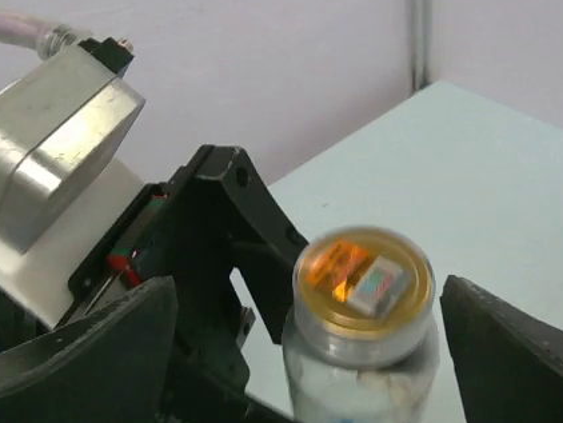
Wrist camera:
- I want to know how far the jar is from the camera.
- 14.8 centimetres
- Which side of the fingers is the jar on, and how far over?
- Right: 1.6 centimetres
